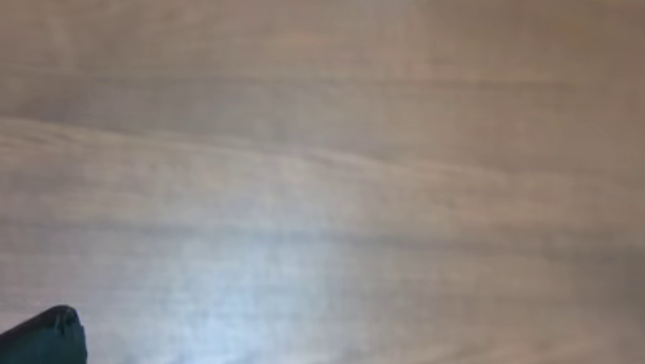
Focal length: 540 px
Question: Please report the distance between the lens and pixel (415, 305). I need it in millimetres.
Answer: Approx. 438 millimetres.

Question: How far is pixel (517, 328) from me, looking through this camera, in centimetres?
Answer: Approx. 45.9 centimetres.

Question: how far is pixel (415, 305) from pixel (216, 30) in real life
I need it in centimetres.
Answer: Approx. 29.0 centimetres.

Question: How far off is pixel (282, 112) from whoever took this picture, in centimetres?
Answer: Approx. 46.1 centimetres.

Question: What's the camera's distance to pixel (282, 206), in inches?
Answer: Approx. 17.0 inches.

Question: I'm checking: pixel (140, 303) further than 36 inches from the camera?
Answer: Nope.

